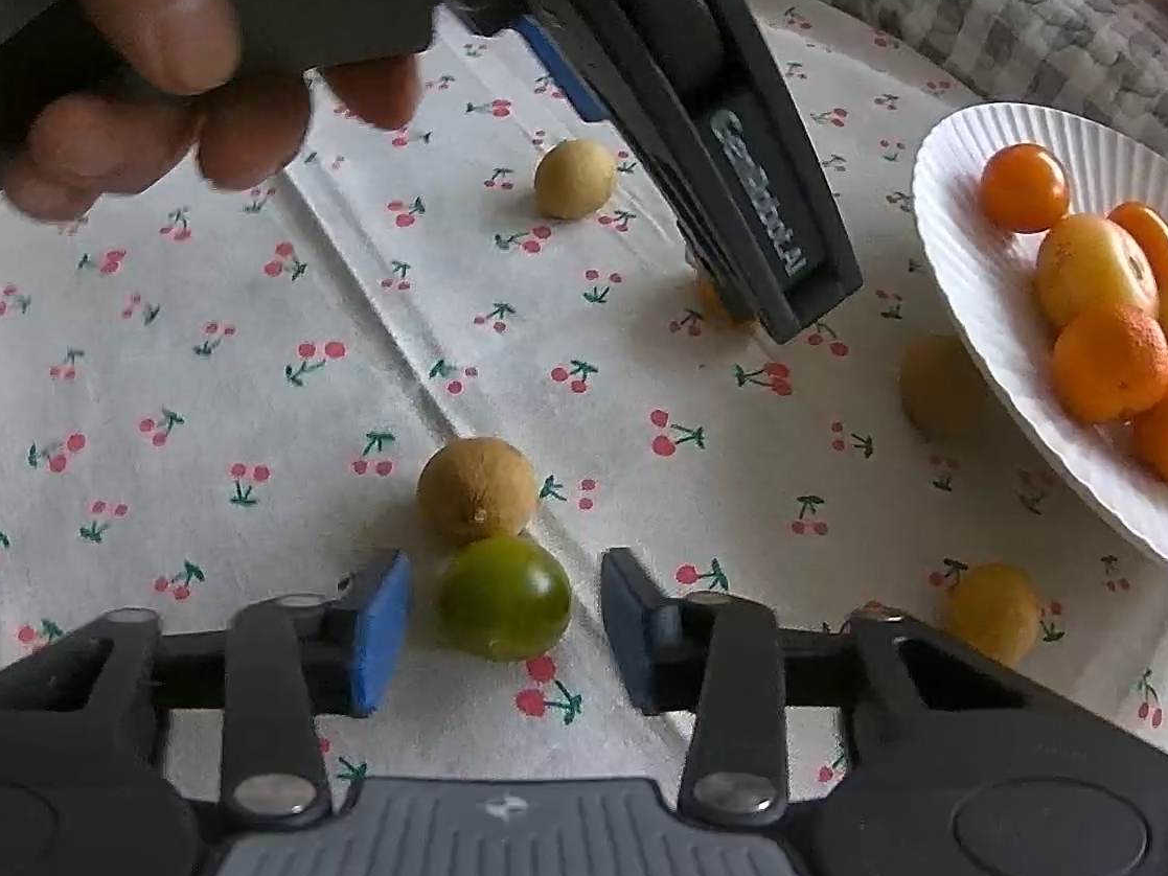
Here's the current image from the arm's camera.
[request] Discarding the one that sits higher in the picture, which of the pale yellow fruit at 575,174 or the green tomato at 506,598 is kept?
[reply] the green tomato
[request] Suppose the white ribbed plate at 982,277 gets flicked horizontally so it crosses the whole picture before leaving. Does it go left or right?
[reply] left
